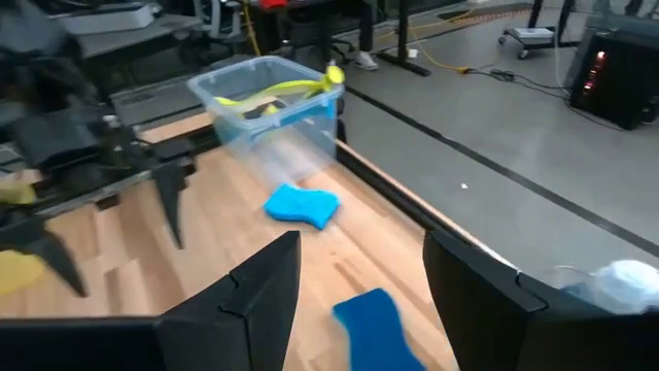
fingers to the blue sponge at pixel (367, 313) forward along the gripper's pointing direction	20cm
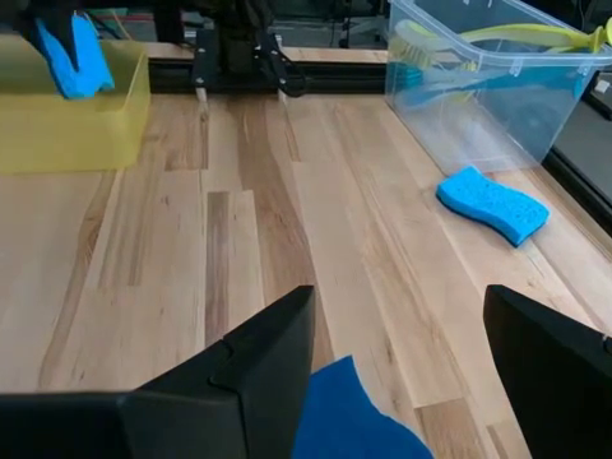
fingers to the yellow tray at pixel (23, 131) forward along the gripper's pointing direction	28cm
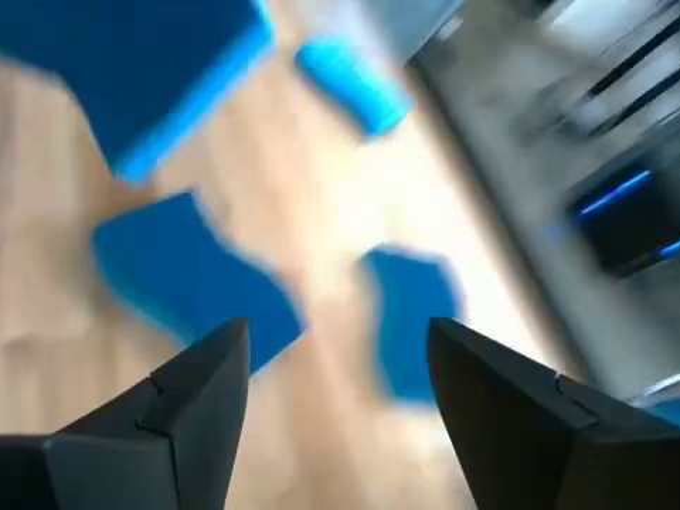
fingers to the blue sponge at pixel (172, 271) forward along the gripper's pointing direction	12cm
